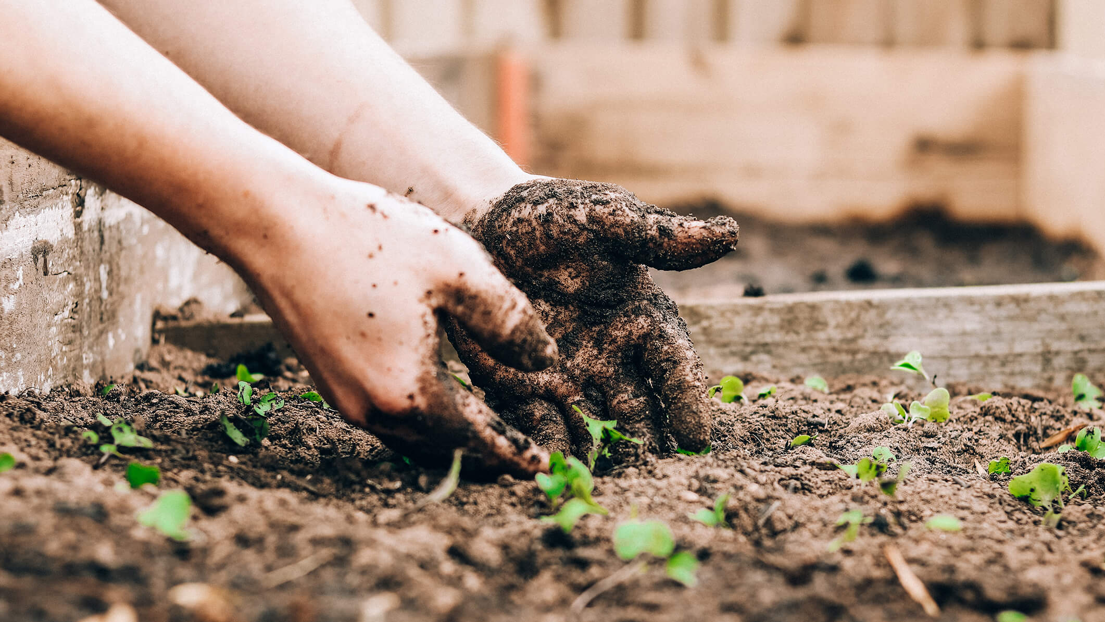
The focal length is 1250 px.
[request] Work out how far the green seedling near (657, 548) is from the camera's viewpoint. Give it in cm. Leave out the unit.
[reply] 50.1
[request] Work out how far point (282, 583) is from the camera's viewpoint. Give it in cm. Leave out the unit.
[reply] 47.4
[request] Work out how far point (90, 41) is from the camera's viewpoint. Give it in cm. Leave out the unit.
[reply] 56.5
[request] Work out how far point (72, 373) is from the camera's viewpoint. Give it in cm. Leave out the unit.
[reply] 72.0
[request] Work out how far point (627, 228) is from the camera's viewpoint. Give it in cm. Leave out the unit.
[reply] 64.3
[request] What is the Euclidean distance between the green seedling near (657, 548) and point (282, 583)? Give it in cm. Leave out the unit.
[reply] 14.7
